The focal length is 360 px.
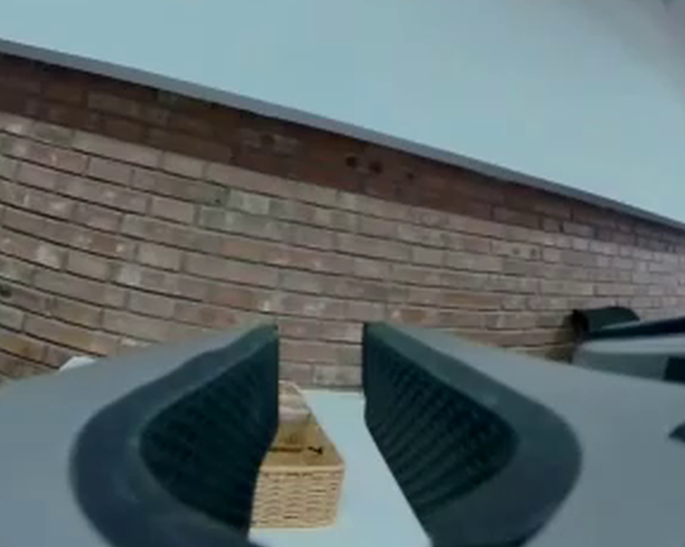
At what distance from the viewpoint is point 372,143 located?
0.952 meters

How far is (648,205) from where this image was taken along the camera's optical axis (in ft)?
4.208

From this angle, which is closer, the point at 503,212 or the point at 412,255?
the point at 412,255

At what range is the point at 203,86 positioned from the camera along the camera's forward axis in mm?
669

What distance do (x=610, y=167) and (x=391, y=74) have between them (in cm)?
97.6

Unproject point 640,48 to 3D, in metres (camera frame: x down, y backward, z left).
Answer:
(-1.029, -1.339, -1.619)

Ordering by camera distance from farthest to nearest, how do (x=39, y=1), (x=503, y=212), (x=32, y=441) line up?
(x=503, y=212), (x=39, y=1), (x=32, y=441)

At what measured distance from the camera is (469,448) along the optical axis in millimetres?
82

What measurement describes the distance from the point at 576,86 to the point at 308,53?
1.063 metres

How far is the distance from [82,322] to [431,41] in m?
1.167

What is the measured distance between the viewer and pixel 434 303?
104.5 cm

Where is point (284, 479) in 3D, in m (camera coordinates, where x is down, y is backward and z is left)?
(0.241, -0.415, 0.062)

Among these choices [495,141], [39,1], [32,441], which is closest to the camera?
[32,441]

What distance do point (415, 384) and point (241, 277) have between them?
0.796 m

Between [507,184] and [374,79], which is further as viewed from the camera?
[507,184]

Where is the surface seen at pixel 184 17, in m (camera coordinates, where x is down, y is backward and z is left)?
(-0.561, -0.625, 0.365)

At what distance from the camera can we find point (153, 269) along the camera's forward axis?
78.2 cm

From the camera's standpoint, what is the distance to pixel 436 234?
3.409 ft

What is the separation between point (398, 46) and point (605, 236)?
118.0 centimetres

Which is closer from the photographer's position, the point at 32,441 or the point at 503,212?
the point at 32,441

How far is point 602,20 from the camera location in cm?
121.4

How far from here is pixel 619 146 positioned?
1204mm

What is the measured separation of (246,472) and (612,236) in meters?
1.729
